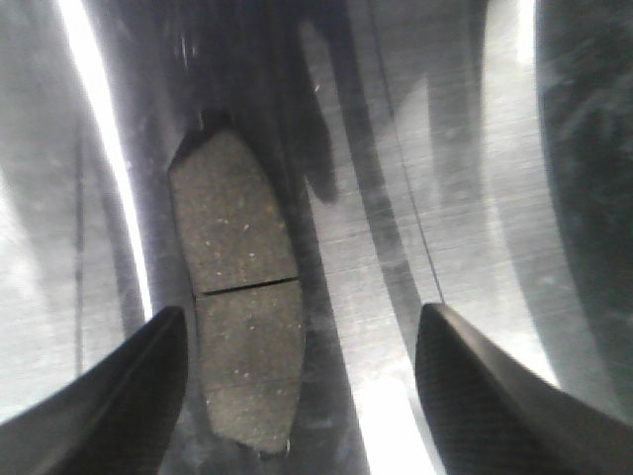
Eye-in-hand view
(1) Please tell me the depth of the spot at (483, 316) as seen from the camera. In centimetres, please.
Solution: 18.2
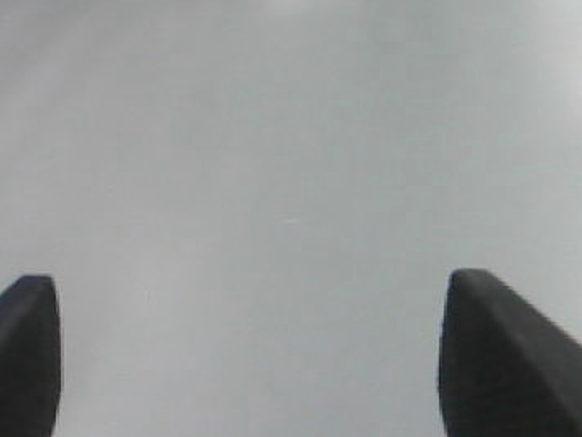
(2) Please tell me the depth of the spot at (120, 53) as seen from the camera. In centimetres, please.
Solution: 206.2
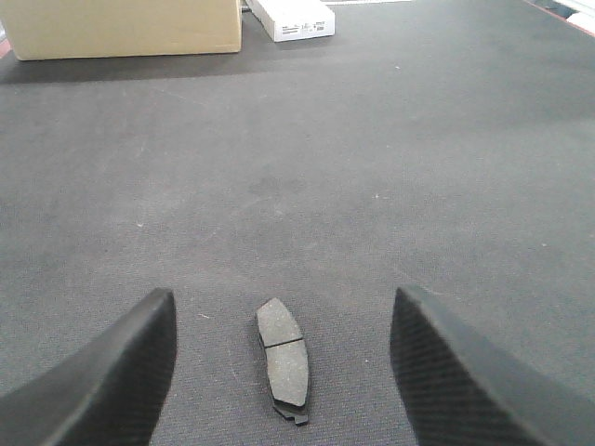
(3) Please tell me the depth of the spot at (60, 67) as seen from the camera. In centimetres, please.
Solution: 91.9
